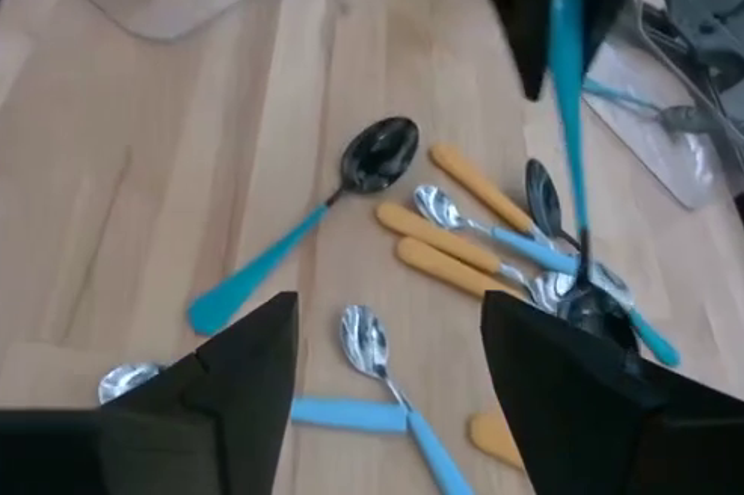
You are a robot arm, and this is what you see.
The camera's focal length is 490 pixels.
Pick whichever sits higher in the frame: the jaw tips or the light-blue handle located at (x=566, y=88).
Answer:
the light-blue handle located at (x=566, y=88)
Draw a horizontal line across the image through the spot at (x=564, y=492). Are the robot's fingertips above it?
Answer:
yes
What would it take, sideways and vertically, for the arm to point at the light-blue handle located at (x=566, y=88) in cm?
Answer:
9.1 cm to the right, then 3.7 cm up
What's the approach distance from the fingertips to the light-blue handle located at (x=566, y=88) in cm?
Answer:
approx. 13.1 cm
